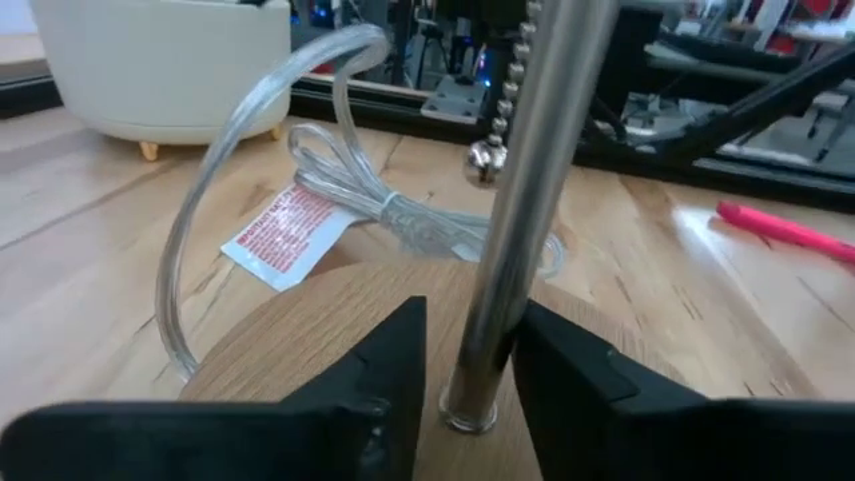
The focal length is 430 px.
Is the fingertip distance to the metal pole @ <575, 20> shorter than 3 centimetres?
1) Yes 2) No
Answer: 2)
